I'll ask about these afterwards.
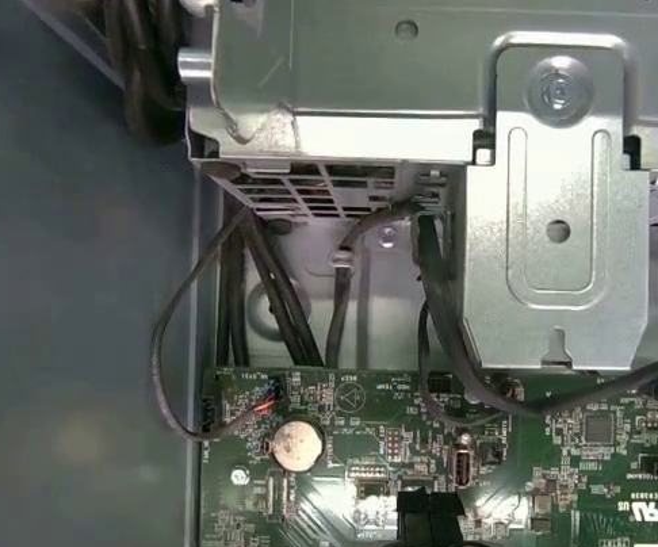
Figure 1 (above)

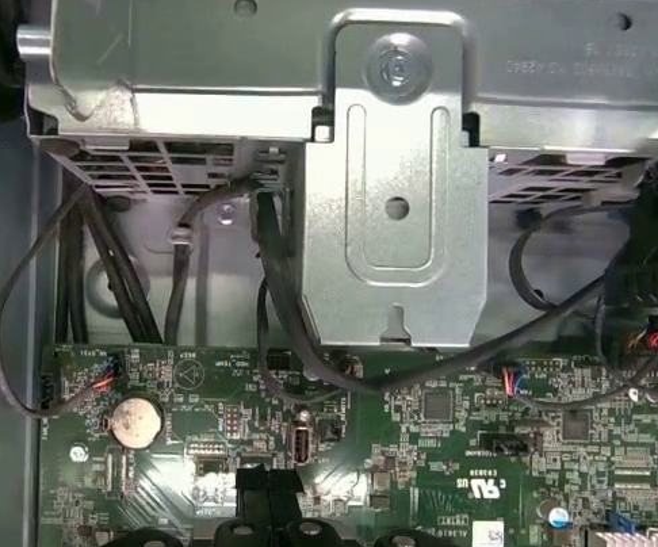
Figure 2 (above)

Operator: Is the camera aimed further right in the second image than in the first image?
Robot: yes
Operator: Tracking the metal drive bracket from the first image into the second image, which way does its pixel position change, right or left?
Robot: left
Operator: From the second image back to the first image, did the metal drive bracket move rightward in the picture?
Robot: yes
